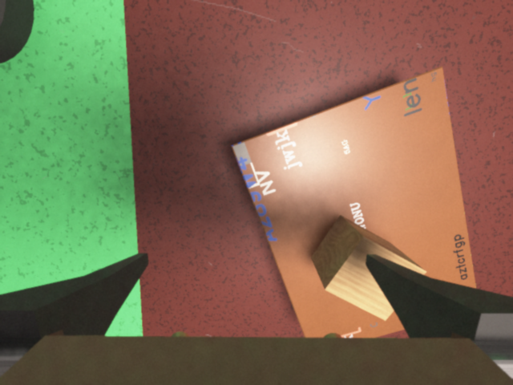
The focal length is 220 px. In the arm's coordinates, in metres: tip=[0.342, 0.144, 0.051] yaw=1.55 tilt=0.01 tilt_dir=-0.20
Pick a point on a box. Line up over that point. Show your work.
Box: at (365, 182)
Spot straight below the gripper: (257, 208)
Error right in the picture ≈ 0.068 m
Error up in the picture ≈ 0.030 m
Picture right, in the arm's axes = (cos(yaw), sin(yaw)) = (cos(1.55), sin(1.55)) = (0.021, 1.000)
Picture up, in the arm's axes = (-sin(yaw), cos(yaw)) = (-1.000, 0.021)
Move = error right × picture right + error up × picture up = 0.068 × (0.021, 1.000) + 0.030 × (-1.000, 0.021) = (-0.029, 0.069) m
Goal = tip + move = (0.342, 0.144) + (-0.029, 0.069) = (0.313, 0.213) m
Distance to move = √((-0.029)² + 0.069²) = 0.075 m
Lined up to begin with (within 0.02 m)? 0.075 ≥ 0.02, so no
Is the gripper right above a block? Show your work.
Block: at (350, 268)
Spot straight below the gripper: (257, 208)
Error right in the picture ≈ 0.050 m
Error up in the picture ≈ -0.010 m
Picture right, in the arm's axes = (cos(yaw), sin(yaw)) = (cos(1.55), sin(1.55)) = (0.021, 1.000)
Picture up, in the arm's axes = (-sin(yaw), cos(yaw)) = (-1.000, 0.021)
Move = error right × picture right + error up × picture up = 0.050 × (0.021, 1.000) + (-0.010) × (-1.000, 0.021) = (0.011, 0.050) m
Goal = tip + move = (0.342, 0.144) + (0.011, 0.050) = (0.353, 0.194) m
Distance to move = √(0.011² + 0.050²) = 0.051 m
Lined up (within 0.02 m)? 0.051 ≥ 0.02, so no
